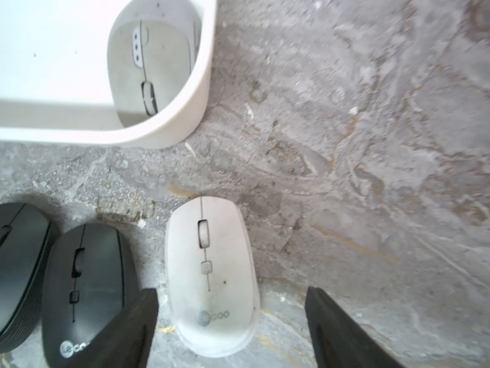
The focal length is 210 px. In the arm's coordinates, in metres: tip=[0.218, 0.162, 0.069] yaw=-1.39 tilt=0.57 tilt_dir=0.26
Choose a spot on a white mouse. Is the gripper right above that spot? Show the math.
White mouse: at (213, 294)
Where the gripper would land: (245, 274)
Gap right in the picture ≈ -0.019 m
Gap up in the picture ≈ -0.011 m
Picture right, in the arm's axes = (cos(yaw), sin(yaw)) = (cos(-1.39), sin(-1.39)) = (0.180, -0.984)
Picture up, in the arm's axes = (-sin(yaw), cos(yaw)) = (0.984, 0.180)
Move = gap right × picture right + gap up × picture up = -0.019 × (0.180, -0.984) + (-0.011) × (0.984, 0.180) = (-0.014, 0.017) m
Goal = tip + move = (0.218, 0.162) + (-0.014, 0.017) = (0.204, 0.179) m
Length of the move = √((-0.014)² + 0.017²) = 0.022 m
Lined up (within 0.02 m)? 0.022 ≥ 0.02, so no
